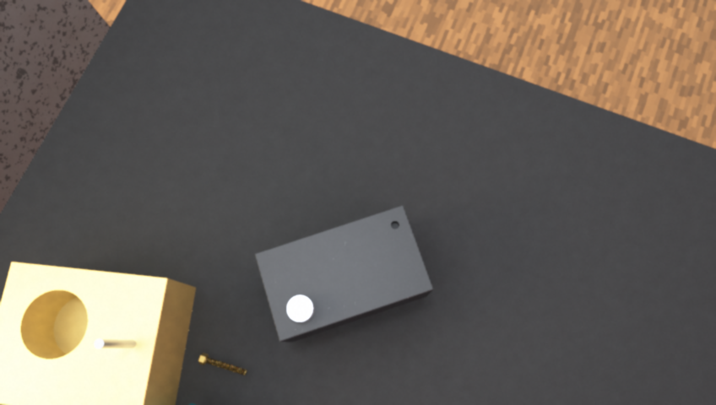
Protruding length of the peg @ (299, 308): 1 centimeter
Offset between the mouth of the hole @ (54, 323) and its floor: 4 centimeters
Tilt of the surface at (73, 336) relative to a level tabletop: 0°
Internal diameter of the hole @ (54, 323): 5 centimeters
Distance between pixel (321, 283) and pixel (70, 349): 21 centimeters
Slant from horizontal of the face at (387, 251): 0°
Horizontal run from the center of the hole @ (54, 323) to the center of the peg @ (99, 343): 6 centimeters
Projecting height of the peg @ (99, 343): 5 centimeters
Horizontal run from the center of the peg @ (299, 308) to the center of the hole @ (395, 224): 9 centimeters
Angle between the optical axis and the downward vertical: 15°
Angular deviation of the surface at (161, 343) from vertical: 0°
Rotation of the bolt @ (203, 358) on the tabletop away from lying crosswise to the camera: 17°
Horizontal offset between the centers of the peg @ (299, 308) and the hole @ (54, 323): 18 centimeters
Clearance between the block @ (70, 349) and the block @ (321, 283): 6 centimeters
